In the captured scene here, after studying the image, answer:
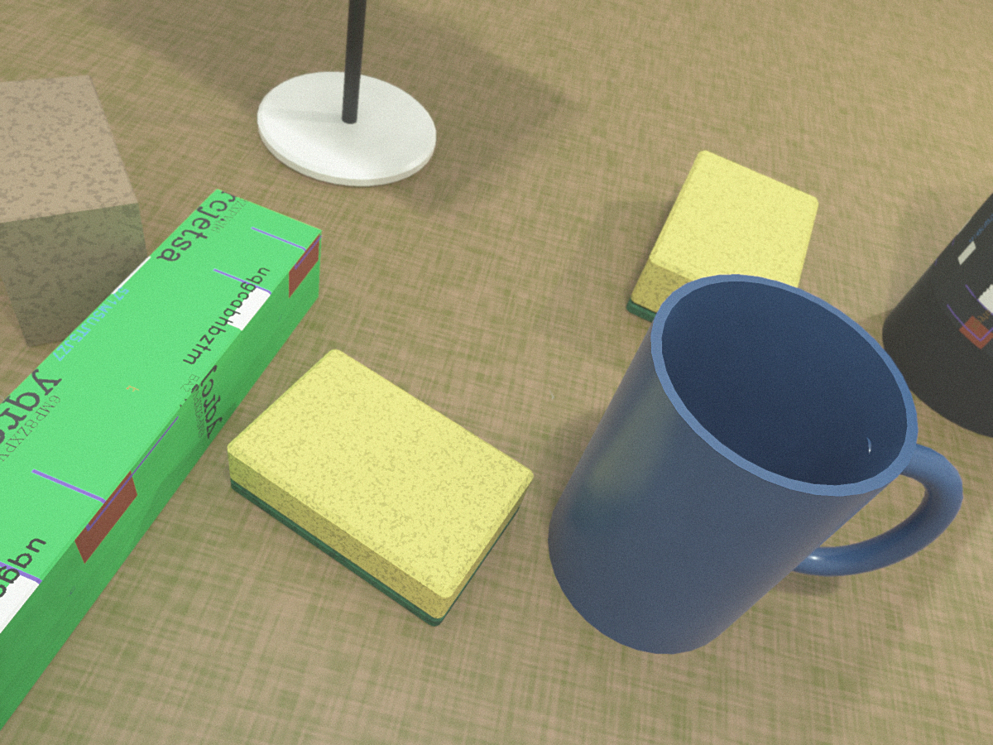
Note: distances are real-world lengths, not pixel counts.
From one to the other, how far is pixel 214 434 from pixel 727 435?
18.3 cm

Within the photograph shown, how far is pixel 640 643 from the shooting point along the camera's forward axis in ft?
0.87

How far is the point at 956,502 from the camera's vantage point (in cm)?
23.1

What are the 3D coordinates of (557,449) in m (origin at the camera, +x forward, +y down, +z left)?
(0.315, 0.030, -0.024)

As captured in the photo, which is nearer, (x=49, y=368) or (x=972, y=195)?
(x=49, y=368)

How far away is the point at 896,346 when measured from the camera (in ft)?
1.26

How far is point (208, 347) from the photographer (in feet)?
0.86

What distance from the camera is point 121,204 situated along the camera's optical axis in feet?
0.87

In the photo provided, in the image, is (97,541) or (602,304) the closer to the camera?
(97,541)

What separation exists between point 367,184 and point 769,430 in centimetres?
22.5

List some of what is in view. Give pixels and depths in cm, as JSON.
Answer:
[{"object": "sponge", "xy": [726, 232], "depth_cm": 36.9}]

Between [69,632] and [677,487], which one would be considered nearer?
[677,487]

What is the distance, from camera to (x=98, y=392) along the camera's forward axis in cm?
24.4

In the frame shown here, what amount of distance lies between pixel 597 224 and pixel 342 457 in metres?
0.21

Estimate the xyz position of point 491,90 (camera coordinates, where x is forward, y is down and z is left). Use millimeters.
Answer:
(468, -166, 3)

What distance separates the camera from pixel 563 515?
27.2cm

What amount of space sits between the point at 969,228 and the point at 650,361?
0.23 meters

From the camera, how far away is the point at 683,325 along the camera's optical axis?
0.792 feet
